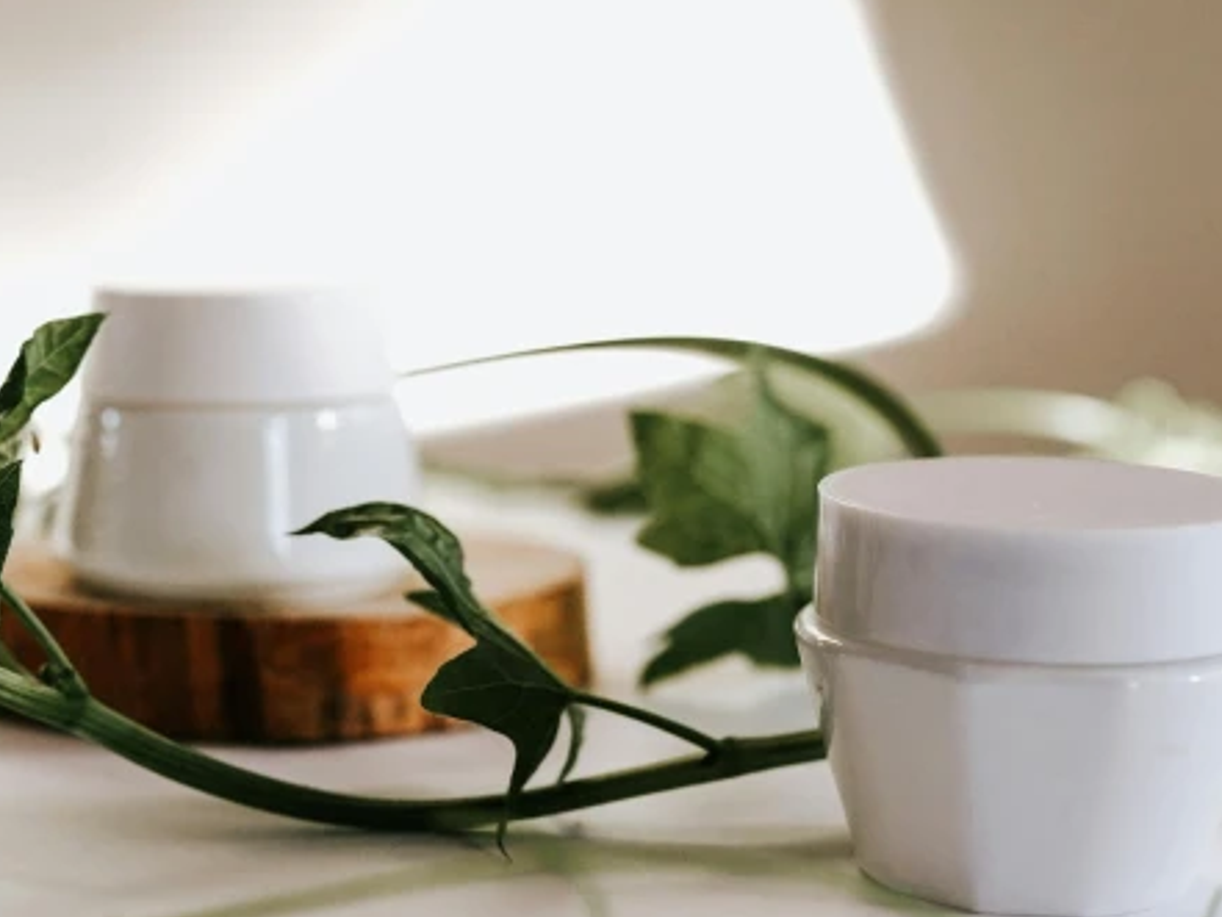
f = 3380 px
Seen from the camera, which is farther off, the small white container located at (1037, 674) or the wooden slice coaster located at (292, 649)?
the wooden slice coaster

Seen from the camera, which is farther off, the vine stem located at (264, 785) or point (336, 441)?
point (336, 441)

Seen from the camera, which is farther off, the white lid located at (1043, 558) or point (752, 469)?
point (752, 469)

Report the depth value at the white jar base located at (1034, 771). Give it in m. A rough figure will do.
0.39 metres

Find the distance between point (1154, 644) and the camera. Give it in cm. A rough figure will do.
38 centimetres

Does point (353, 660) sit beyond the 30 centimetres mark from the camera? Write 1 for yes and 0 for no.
1

